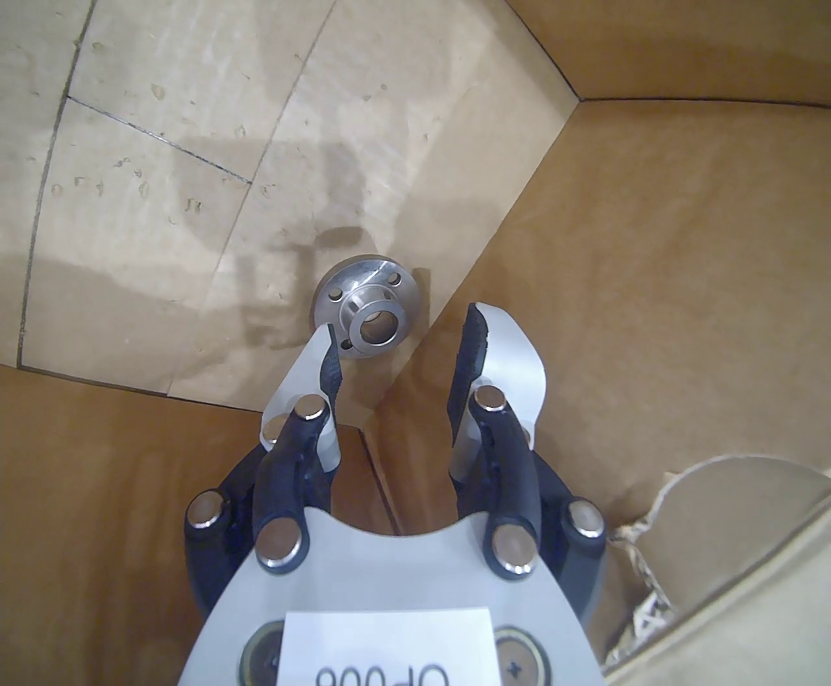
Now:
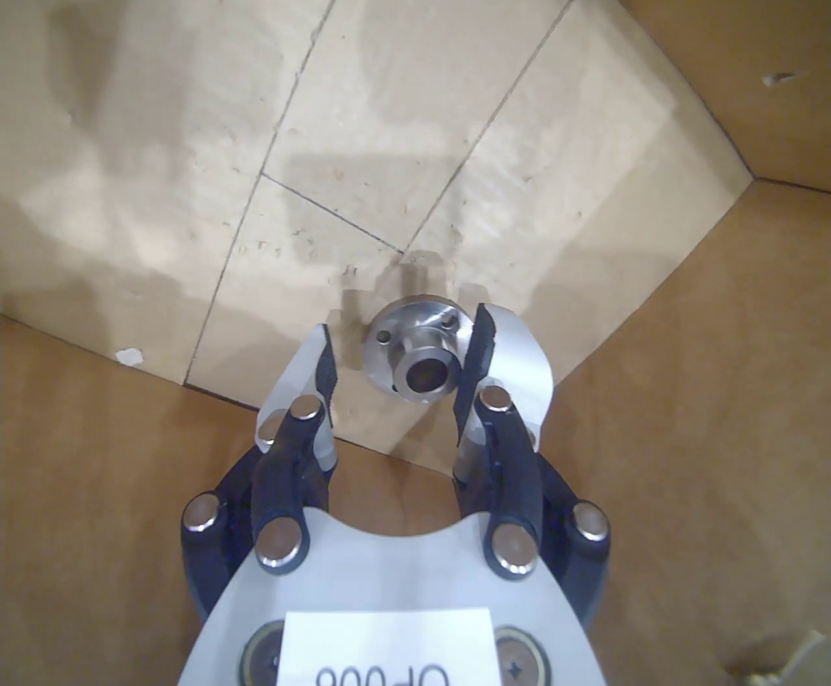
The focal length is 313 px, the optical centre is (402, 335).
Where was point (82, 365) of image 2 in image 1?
out of view
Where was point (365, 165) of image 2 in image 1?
[186, 81]
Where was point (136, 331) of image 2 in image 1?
out of view
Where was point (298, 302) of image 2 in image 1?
[136, 246]
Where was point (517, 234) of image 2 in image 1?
[368, 157]
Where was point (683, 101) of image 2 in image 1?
[503, 24]
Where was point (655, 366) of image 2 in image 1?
[511, 276]
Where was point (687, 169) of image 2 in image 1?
[516, 93]
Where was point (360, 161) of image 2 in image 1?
[180, 76]
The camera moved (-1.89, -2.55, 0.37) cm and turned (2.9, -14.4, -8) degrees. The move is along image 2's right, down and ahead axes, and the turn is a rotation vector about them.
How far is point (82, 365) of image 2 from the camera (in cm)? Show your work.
In image 1: out of view, so can't triangulate
Estimated depth ≈ 13.6 cm
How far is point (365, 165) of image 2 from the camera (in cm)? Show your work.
In image 1: (186, 81)
Lens distortion: too large to triangulate
Estimated depth ≈ 11.1 cm
